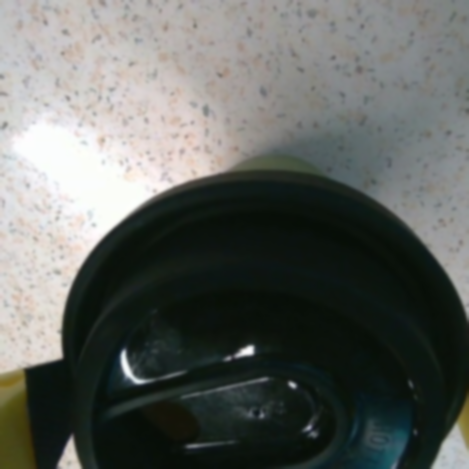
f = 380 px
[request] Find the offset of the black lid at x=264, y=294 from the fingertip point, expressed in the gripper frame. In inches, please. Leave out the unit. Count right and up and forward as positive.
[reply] +0.0, +1.4, -0.5
